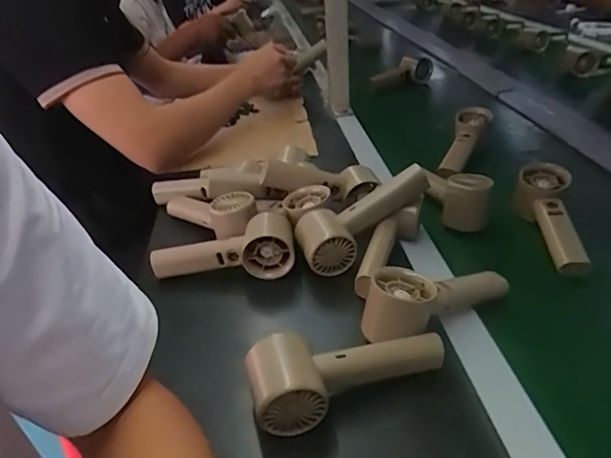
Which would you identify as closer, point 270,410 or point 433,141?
point 270,410

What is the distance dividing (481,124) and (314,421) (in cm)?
56.3

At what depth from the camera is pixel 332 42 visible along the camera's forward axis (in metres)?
0.938

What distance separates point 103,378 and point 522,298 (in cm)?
57.2

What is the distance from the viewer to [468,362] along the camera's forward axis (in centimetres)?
42.8

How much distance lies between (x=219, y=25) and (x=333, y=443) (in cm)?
131.0

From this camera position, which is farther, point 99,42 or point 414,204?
point 99,42

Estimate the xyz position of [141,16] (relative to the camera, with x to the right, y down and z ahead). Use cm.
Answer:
(-43.4, -56.1, 133.7)

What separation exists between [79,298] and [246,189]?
36.8 cm

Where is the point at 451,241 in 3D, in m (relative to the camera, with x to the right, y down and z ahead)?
(0.193, 0.017, 0.667)

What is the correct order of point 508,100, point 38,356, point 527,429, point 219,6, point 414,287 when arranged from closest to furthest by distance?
point 38,356 → point 527,429 → point 414,287 → point 508,100 → point 219,6

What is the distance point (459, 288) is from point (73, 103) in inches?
25.32

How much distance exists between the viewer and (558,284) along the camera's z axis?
67.2 centimetres

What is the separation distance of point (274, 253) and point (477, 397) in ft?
0.840

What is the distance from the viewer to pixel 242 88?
1020mm

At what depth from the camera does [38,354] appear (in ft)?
0.823

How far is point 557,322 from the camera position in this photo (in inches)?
26.96

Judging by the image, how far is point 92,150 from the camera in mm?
804

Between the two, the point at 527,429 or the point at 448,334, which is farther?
the point at 448,334

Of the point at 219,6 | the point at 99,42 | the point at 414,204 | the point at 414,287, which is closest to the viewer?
the point at 414,287

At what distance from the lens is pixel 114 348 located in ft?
0.967

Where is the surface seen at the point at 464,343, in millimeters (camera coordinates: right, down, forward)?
(142, 102, 450)

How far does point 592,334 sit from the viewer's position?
0.651 metres
